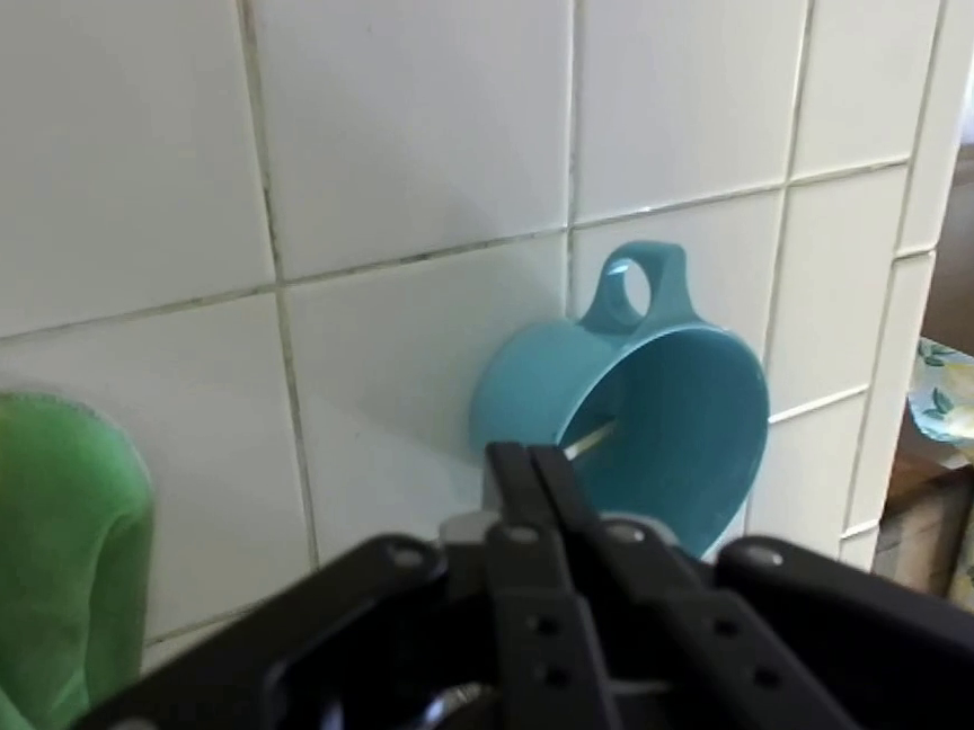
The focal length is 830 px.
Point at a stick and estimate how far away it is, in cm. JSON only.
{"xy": [590, 438], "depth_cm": 32.4}
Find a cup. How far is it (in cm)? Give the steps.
Location: (521, 377)
Edges: (523, 328), (766, 435)
Apparent size = sqrt((766 - 523)^2 + (435 - 328)^2) = 266 px
Real size: about 9.0 cm
Distance from the camera = focal length * real size / apparent size = 830 * 9.0 / 266 = 28.1 cm
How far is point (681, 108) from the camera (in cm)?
30.1
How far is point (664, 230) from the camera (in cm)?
31.8
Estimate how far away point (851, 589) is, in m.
0.111
